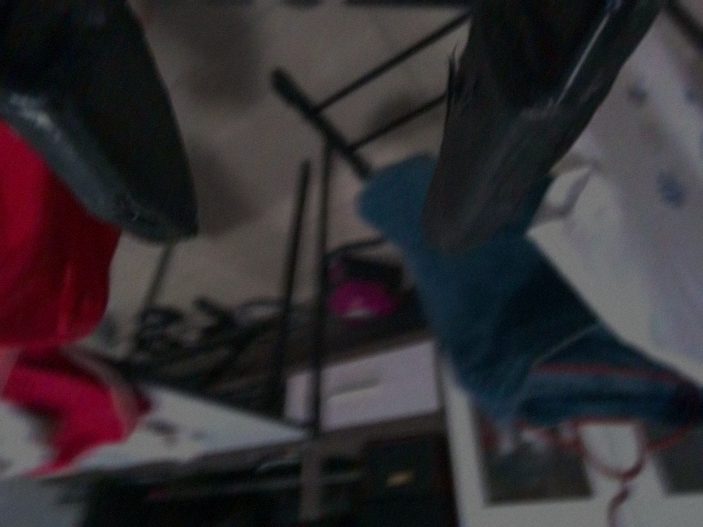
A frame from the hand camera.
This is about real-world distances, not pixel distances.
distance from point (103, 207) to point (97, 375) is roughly 52.3 cm
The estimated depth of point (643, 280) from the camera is 42.0 cm.
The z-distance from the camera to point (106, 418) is 56.9 cm.
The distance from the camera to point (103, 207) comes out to 7.6 cm.
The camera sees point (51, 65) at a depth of 5.9 cm.
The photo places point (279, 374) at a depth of 86.2 cm.
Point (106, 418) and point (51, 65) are 61.8 cm apart.
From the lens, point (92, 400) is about 52.9 cm away.
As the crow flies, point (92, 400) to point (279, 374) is 37.8 cm.
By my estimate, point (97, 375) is 51.6 cm from the camera.
